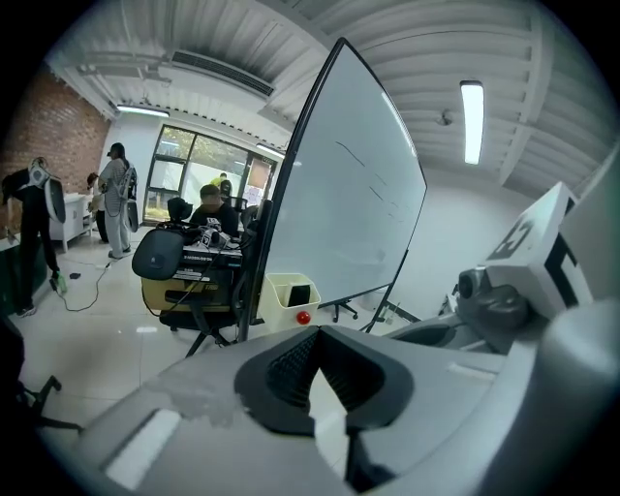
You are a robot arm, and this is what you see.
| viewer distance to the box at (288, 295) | 1.0 ft |
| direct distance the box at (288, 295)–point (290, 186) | 0.8 ft |
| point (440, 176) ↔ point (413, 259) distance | 5.6 ft |
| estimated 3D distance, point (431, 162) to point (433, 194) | 2.2 ft |
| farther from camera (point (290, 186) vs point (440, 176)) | point (440, 176) |
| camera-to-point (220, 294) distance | 2.5 ft |
